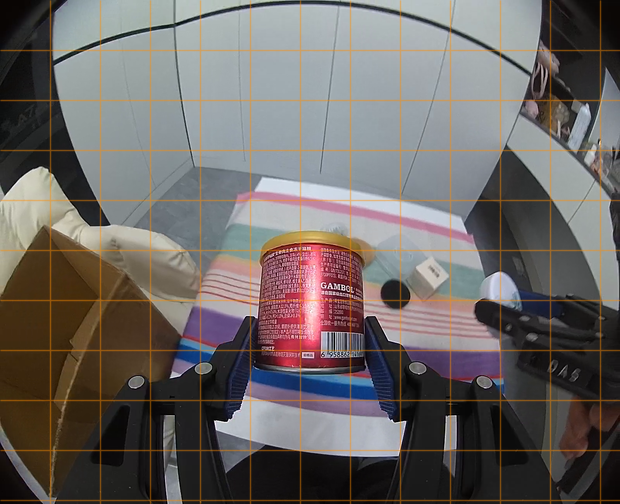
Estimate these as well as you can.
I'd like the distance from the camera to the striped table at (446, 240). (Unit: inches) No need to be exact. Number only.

19

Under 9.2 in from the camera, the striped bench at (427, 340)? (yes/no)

No

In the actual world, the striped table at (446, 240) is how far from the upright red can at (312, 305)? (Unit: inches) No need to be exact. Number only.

20

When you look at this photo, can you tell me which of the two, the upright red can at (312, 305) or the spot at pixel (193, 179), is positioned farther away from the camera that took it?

spot at pixel (193, 179)

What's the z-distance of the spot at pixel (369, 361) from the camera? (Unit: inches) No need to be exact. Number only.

4

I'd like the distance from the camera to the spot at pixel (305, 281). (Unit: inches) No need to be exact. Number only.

4

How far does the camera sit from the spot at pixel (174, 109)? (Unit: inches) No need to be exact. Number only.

40

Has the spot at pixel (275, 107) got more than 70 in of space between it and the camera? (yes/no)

No

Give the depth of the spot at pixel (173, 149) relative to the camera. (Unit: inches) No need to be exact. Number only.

46

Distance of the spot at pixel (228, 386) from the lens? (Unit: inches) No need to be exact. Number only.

3

